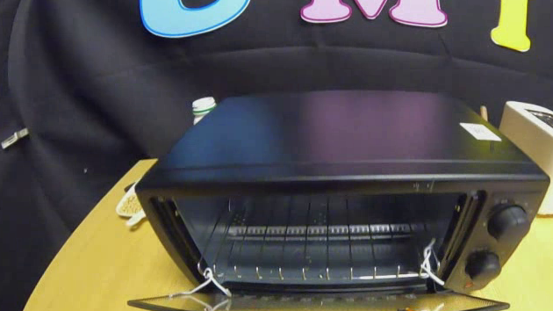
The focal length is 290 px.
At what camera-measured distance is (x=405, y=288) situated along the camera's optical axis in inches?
9.09

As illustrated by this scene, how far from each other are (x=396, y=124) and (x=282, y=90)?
49.6 centimetres

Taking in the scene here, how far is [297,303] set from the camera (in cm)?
25.5

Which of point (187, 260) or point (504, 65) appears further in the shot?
point (504, 65)

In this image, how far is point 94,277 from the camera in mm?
341

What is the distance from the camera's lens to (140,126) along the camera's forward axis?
27.65 inches

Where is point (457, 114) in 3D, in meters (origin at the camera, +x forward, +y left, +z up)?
(0.250, -0.180, 0.056)

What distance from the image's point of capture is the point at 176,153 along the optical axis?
243 mm

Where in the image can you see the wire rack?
(317, 233)

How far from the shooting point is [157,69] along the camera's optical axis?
2.193ft

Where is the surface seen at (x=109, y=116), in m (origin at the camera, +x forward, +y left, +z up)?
(0.679, 0.456, 0.138)

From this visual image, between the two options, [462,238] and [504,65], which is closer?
[462,238]

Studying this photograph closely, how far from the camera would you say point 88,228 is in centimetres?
45.3

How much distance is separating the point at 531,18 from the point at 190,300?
108.0 cm

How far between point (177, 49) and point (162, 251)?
21.33 inches

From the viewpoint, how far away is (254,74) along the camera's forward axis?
684 millimetres

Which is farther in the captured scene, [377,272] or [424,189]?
[377,272]

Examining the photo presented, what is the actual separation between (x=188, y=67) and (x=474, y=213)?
2.281 ft
